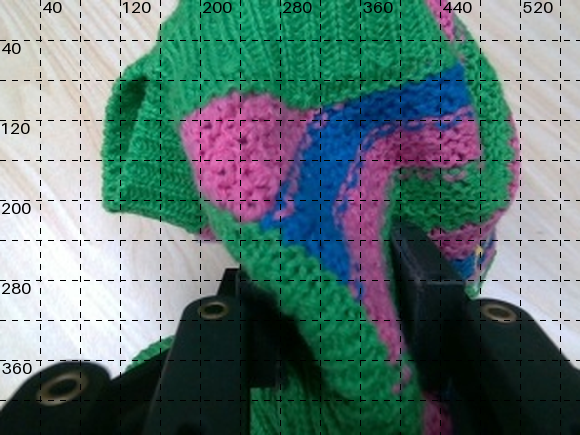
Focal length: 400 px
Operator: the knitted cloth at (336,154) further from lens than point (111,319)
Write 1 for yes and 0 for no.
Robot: 0
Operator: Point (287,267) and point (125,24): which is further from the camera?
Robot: Point (125,24)
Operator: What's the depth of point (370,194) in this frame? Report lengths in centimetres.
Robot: 8.2 centimeters
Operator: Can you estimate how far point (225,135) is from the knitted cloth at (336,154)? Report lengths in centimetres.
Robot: 2.3 centimeters
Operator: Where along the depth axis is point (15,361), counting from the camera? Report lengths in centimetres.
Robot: 17.1 centimeters
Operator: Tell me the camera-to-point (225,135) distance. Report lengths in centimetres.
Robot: 6.5 centimeters
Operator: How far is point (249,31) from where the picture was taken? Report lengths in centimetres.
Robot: 7.0 centimeters
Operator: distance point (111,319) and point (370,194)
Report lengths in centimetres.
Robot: 14.2 centimeters
